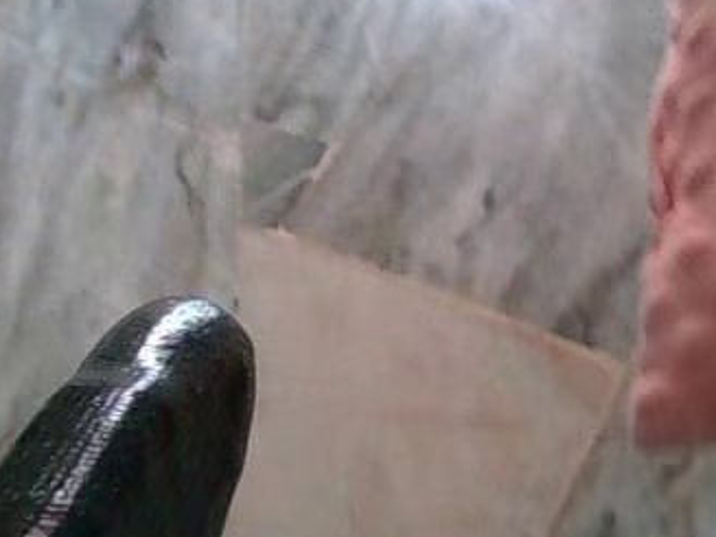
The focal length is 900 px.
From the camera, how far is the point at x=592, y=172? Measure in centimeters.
70.6 centimeters.
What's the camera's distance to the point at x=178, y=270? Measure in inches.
30.6 inches.
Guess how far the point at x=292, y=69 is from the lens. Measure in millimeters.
879 millimeters.
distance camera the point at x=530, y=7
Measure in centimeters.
83.1 centimeters.
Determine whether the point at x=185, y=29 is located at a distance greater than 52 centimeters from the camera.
Yes.
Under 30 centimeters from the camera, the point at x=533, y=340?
No.
